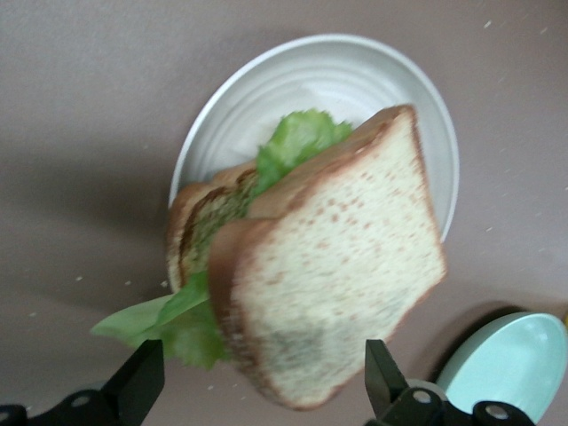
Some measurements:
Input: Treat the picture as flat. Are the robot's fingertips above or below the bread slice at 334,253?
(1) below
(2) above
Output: (1)
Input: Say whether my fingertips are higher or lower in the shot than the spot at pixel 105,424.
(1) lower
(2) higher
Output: (2)
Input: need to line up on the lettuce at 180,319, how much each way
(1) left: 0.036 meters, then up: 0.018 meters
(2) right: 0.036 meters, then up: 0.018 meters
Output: (1)
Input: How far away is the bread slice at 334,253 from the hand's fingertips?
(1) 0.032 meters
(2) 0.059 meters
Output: (2)
